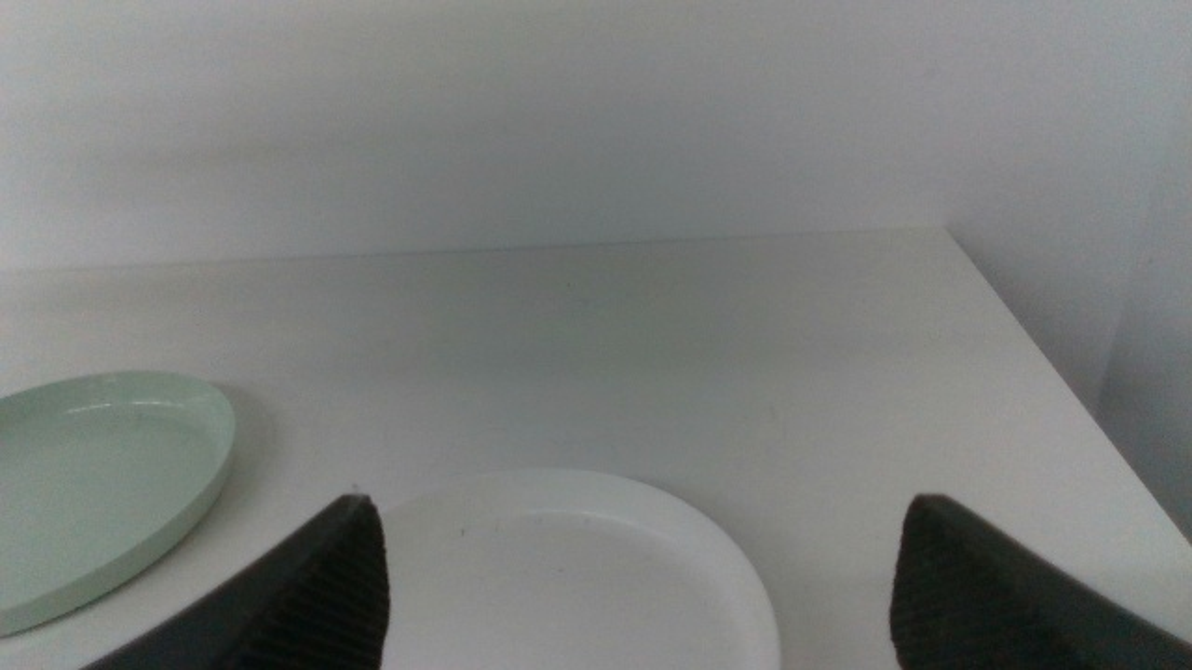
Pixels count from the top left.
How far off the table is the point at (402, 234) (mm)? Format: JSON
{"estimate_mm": 18}
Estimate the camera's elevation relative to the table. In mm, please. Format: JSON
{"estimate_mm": 252}
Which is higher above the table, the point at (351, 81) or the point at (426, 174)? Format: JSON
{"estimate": "point at (351, 81)"}
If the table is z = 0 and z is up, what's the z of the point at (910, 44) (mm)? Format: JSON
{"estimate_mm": 137}
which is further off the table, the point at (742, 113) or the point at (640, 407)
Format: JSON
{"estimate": "point at (742, 113)"}
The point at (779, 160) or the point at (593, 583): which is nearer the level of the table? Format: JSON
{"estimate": "point at (593, 583)"}
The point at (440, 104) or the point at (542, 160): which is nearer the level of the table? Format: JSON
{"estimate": "point at (542, 160)"}
